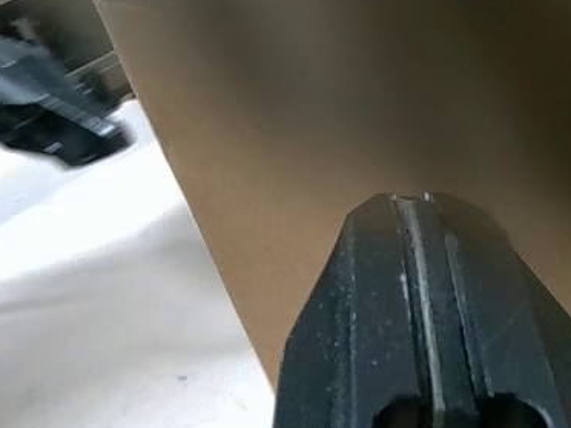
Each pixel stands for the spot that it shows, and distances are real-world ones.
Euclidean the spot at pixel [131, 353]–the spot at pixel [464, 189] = 0.178m
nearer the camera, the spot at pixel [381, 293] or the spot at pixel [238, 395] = the spot at pixel [381, 293]
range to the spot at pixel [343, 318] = 0.066m
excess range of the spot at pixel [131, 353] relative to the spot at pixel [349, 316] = 0.174m
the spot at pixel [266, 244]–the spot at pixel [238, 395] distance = 0.100m
